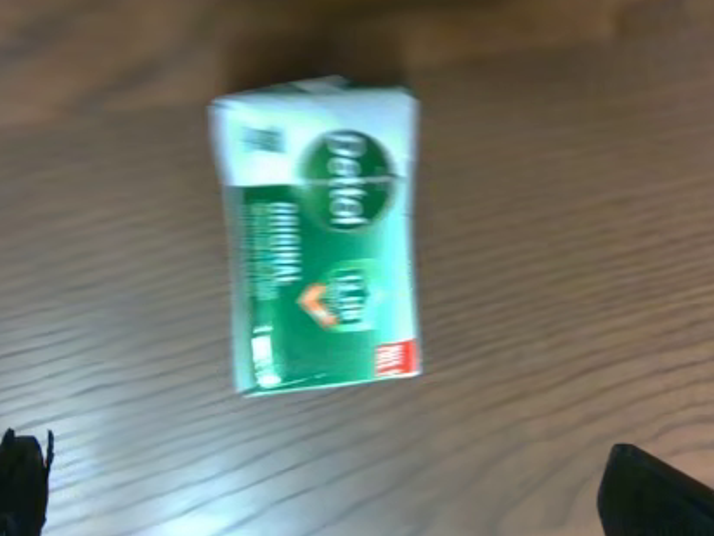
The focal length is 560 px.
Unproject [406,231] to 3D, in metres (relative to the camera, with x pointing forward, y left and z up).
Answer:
(0.165, -0.014, 0.010)

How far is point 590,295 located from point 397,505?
0.104 m

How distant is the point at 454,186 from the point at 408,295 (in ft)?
0.155

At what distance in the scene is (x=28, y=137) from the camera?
165mm

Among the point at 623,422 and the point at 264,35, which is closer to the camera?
the point at 264,35

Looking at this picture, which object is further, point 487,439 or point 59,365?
point 487,439

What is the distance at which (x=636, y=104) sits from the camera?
7.90 inches

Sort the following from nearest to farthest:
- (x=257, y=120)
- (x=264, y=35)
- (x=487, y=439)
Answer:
(x=257, y=120)
(x=264, y=35)
(x=487, y=439)

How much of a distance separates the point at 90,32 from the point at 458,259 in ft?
0.450

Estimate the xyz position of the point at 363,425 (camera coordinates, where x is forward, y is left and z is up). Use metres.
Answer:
(0.201, -0.002, -0.056)

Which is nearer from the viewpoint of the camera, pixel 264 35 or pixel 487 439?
pixel 264 35

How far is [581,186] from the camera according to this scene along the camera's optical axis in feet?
0.661

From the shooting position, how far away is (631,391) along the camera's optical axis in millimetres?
219

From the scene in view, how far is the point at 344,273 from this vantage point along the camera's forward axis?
0.527ft

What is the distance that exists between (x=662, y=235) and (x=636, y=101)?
4.9 centimetres

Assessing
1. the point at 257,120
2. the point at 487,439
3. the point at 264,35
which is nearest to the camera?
the point at 257,120

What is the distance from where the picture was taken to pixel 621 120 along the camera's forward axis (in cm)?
20.1

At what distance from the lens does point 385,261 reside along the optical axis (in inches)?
6.42

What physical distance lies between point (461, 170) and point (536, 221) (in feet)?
0.107

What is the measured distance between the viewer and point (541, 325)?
0.680 feet

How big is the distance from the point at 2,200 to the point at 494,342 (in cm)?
17.0

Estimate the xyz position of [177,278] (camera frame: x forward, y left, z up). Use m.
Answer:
(0.180, 0.059, -0.003)

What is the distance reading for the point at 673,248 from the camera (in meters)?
0.212
